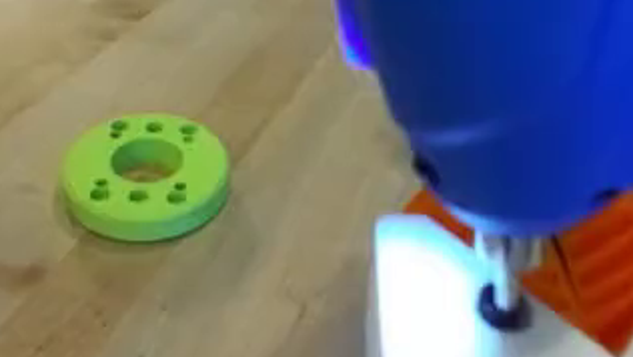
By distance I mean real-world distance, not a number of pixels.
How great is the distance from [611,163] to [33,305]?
306mm

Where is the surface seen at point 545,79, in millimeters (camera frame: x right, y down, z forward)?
(27, -12, 85)

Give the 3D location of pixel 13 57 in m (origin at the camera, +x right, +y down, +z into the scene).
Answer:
(-0.204, -0.082, 0.494)

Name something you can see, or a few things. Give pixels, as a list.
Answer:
- flat green ring (149, 179)

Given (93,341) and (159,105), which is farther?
(159,105)

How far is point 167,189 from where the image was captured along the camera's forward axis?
381 millimetres

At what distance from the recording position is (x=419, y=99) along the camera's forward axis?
95 millimetres

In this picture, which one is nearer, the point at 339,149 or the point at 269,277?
the point at 269,277

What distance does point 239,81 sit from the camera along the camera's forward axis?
1.632 ft

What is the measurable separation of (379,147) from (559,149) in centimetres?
36.7

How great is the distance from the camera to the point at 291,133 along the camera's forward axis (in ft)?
1.511

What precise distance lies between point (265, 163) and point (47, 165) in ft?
0.403

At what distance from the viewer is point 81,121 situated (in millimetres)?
449

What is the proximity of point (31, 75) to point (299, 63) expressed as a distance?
0.590 feet

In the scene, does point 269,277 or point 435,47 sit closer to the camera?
point 435,47

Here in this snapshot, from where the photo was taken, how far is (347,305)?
361 mm

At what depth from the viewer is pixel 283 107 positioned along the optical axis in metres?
0.480

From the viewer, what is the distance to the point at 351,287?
0.370m
